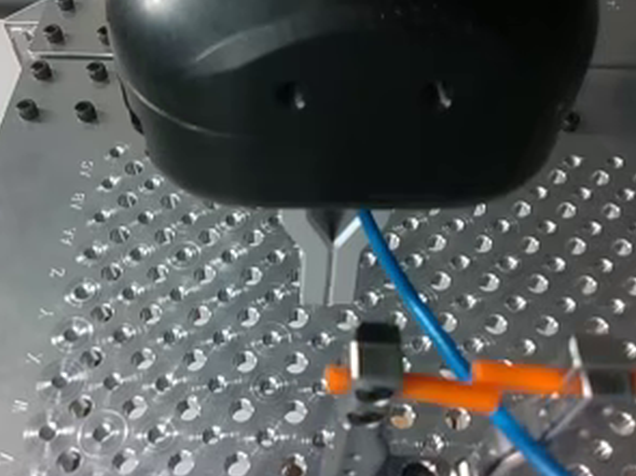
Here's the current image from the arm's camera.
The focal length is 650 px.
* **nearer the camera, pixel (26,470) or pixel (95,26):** pixel (26,470)
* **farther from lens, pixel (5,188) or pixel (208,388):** pixel (5,188)
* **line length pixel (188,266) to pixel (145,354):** 44 mm
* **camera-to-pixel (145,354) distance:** 254 mm
